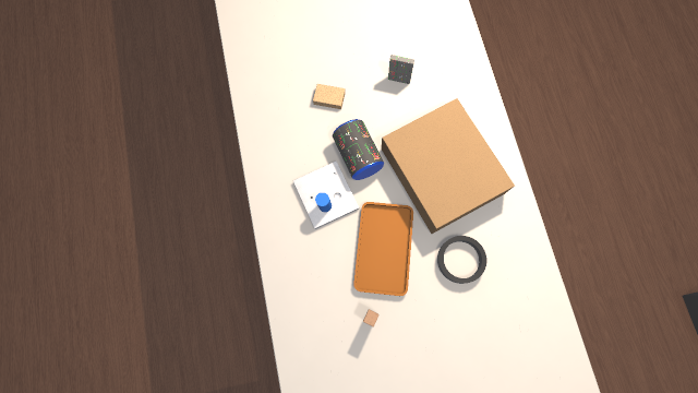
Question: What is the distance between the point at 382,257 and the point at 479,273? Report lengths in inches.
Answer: 7.7 inches

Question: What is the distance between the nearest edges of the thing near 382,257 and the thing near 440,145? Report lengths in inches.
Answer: 0.4 inches

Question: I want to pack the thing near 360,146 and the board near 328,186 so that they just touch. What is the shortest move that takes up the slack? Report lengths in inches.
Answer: 0.7 inches

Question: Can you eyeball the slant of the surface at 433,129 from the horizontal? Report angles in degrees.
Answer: 0 degrees

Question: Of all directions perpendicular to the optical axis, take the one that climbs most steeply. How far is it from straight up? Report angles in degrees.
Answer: 76 degrees

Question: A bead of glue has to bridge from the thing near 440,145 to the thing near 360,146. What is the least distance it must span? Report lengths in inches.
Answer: 0.6 inches

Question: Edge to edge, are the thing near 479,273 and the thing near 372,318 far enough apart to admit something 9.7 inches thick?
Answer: nope

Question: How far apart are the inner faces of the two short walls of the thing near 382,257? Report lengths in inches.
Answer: 7.0 inches

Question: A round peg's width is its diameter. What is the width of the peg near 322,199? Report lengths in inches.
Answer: 1.1 inches

